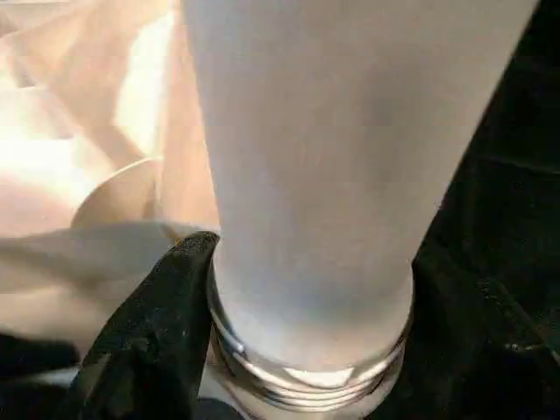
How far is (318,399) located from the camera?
0.078m

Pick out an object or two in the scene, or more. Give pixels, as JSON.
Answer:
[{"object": "upright leg", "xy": [324, 157]}]
